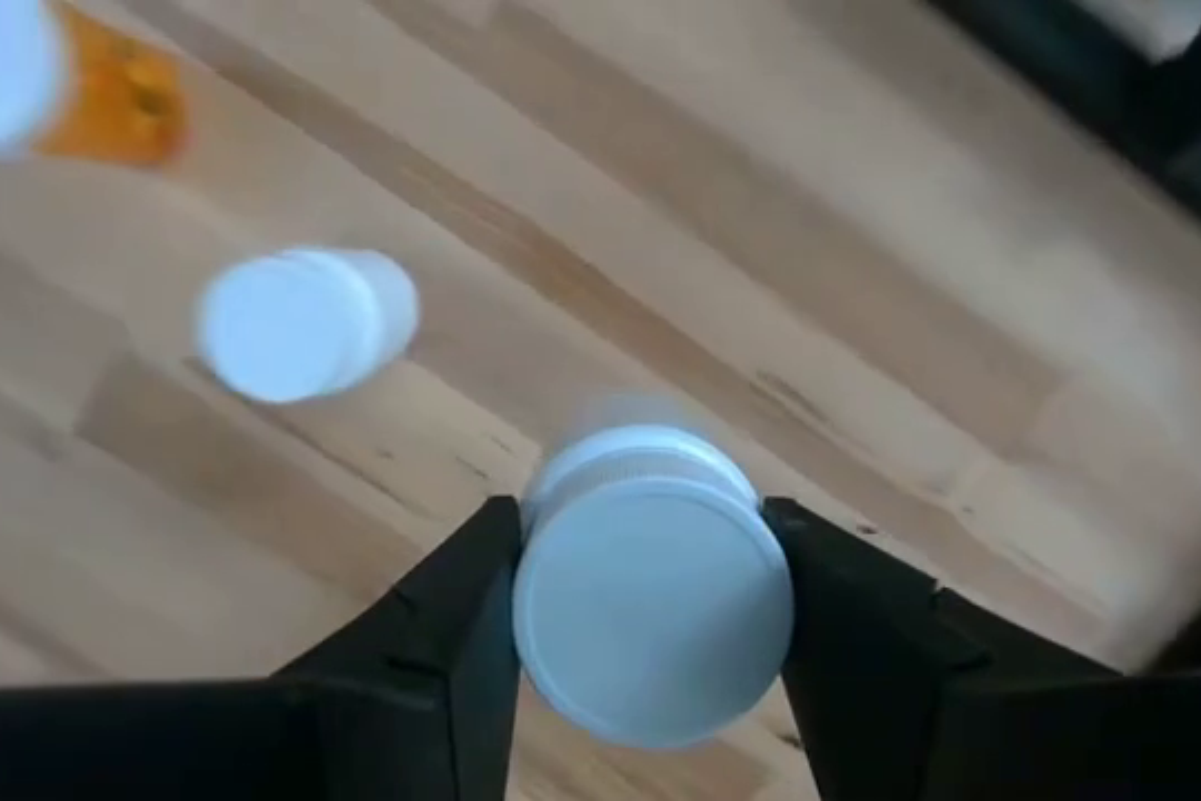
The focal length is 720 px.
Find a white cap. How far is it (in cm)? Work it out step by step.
Location: (654, 599)
Endpoints: (652, 423), (652, 748)
Size in pixels = 748 - 423 = 325 px
True size ≈ 4.3 cm
Depth = focal length · true size / size in pixels = 720 · 4.3 / 325 = 9.5 cm
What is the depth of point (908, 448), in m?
0.251
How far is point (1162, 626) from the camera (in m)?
0.264
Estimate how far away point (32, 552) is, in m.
0.261
